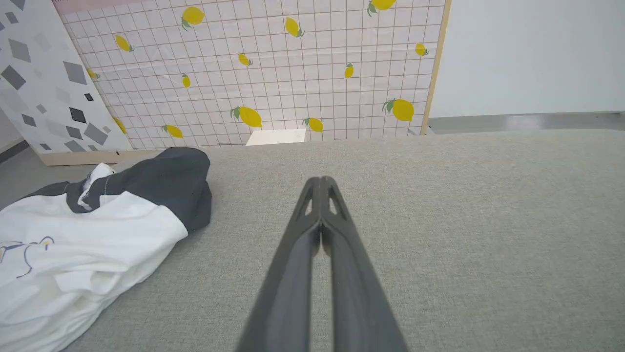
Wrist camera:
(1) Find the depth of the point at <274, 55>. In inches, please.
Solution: I'd say 30.7 in.
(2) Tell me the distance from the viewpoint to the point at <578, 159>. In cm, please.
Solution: Around 34.3 cm.
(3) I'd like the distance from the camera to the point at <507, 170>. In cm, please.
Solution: About 32.7 cm.
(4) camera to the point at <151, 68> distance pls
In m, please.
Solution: About 0.823 m from the camera.
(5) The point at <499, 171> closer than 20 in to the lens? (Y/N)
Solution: Y
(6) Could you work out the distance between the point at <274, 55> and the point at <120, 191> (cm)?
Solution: 65.7 cm or so.
